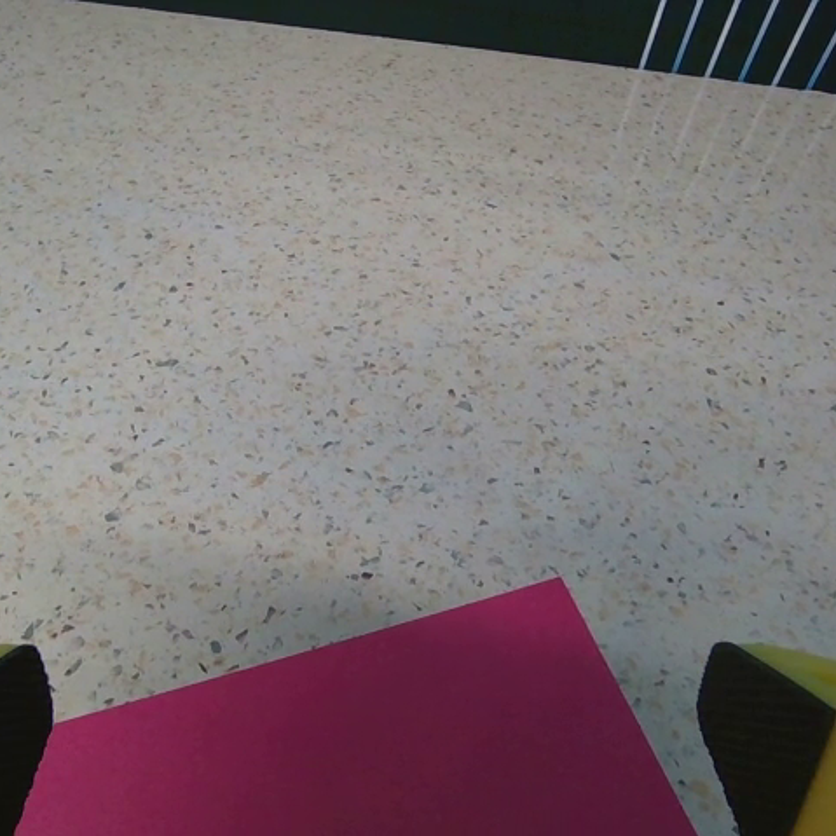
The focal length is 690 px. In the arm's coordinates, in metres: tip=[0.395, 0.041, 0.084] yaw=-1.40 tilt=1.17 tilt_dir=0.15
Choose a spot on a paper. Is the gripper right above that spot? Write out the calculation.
Paper: pixel (362, 735)
Going straight down, the gripper lands at: (358, 804)
Offset right in the image: about 0.001 m
Offset up in the image: about 0.015 m
Image right, in the arm's axes = (cos(yaw), sin(yaw)) = (cos(-1.40), sin(-1.40)) = (0.170, -0.985)
Image up, in the arm's axes = (-sin(yaw), cos(yaw)) = (0.985, 0.170)
Move = offset right * image right + offset up * image up = 0.001 * (0.170, -0.985) + 0.015 * (0.985, 0.170) = (0.015, 0.002) m
New position = tip + move = (0.395, 0.041) + (0.015, 0.002) = (0.410, 0.043) m
Distance to move = sqrt(0.015^2 + 0.002^2) = 0.015 m
Lined up (within 0.02 m)? 0.015 < 0.02, so yes
